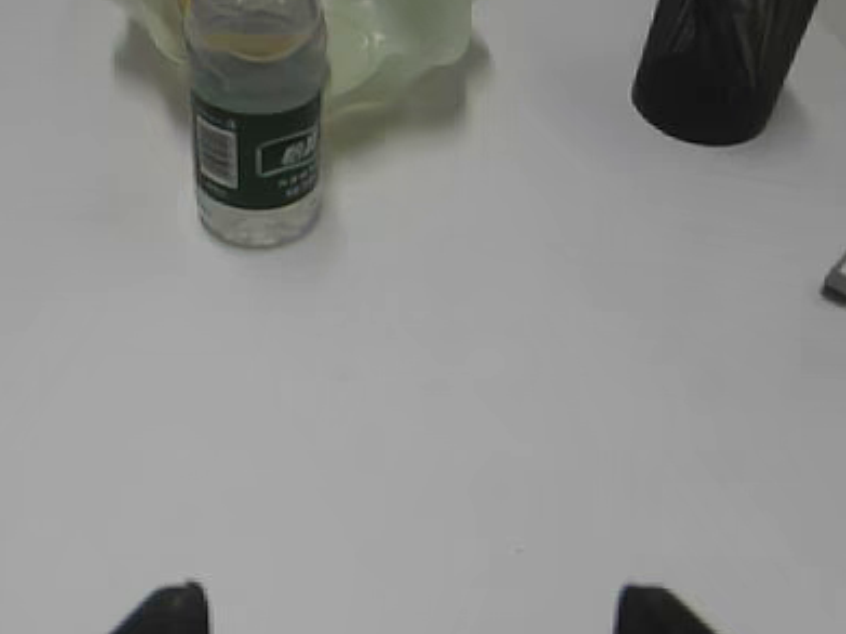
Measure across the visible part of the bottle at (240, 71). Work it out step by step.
Actual span: about 5.6 cm
Opposite edges: (191, 74), (325, 67)
Span in pixels = sqrt((325 - 191)^2 + (74 - 67)^2) = 134 px
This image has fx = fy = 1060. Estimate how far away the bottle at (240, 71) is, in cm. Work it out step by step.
Distance from the camera = focal length * actual span / span in pixels = 1060 * 5.6 / 134 = 44.3 cm
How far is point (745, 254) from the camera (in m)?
0.53
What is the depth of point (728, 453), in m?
0.44
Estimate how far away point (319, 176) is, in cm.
50.3
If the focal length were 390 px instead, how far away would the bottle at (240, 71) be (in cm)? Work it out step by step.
Distance from the camera = focal length * actual span / span in pixels = 390 * 5.6 / 134 = 16.3 cm
